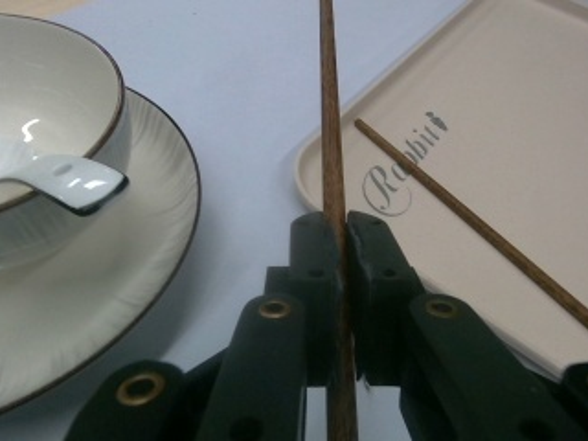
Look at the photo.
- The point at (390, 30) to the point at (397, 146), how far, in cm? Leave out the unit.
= 14.0
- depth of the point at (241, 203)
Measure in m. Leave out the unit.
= 0.219
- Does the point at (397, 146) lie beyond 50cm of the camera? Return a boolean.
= False
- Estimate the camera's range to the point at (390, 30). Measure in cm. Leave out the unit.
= 33.6
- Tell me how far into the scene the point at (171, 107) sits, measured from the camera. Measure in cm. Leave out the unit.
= 25.3
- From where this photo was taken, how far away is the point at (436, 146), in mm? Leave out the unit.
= 260
